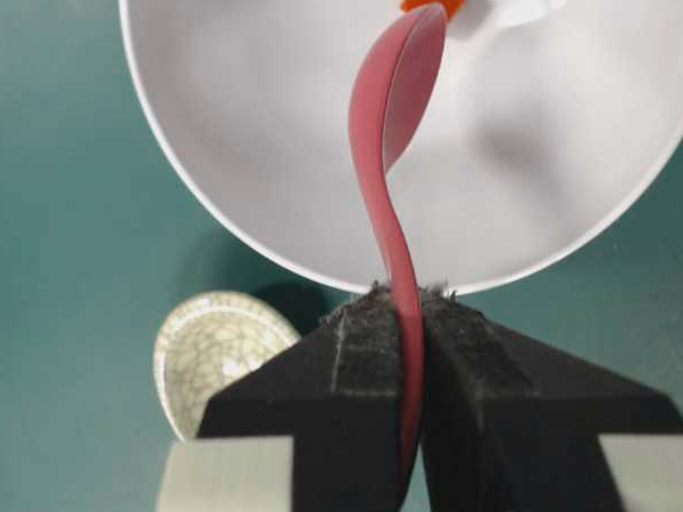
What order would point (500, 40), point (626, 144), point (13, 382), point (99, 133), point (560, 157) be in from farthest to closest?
point (13, 382) > point (99, 133) > point (500, 40) > point (560, 157) > point (626, 144)

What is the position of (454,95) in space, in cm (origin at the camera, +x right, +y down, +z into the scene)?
(3.7, -5.2, 24.0)

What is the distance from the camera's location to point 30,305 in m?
0.314

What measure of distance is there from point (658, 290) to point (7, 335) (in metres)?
0.264

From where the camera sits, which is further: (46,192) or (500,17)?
(46,192)

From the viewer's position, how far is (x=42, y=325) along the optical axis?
0.315m

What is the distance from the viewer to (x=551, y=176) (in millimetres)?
210

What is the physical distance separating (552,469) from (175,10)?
184mm

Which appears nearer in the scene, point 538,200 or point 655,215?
point 538,200

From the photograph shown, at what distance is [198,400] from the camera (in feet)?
0.950

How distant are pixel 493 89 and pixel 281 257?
0.087 m

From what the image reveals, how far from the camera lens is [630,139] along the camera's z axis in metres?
0.190

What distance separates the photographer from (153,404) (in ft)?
1.035

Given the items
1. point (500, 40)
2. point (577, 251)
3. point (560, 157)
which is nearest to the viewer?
point (560, 157)

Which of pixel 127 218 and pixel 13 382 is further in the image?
pixel 13 382

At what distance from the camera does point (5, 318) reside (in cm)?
31.8

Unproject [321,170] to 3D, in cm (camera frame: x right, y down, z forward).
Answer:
(-0.7, -2.7, 23.6)

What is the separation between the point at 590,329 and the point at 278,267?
0.385 ft

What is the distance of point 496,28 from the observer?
231 mm

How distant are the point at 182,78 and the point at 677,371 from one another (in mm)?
196

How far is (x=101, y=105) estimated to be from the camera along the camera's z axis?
0.281 m

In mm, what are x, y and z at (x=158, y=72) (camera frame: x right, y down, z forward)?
(-52, -53, 213)

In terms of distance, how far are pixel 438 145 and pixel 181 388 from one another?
5.31 inches
